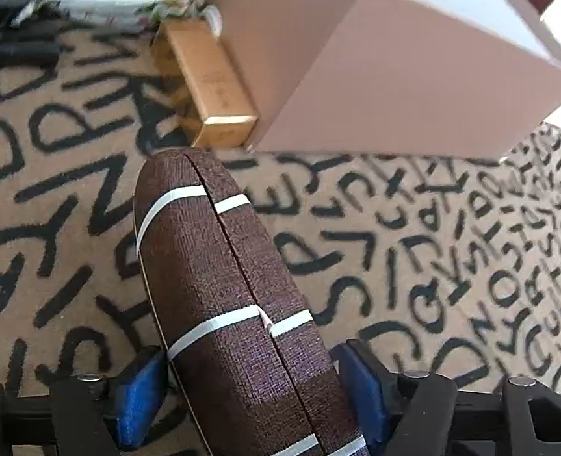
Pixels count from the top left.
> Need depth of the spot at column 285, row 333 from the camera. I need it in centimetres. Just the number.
12.5
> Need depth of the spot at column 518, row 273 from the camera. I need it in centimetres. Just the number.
33.0
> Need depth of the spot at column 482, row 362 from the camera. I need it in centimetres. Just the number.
26.1
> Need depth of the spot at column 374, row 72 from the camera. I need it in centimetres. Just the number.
23.1
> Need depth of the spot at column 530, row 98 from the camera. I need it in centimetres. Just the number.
31.2
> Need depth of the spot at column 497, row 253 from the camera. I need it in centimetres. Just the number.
32.9
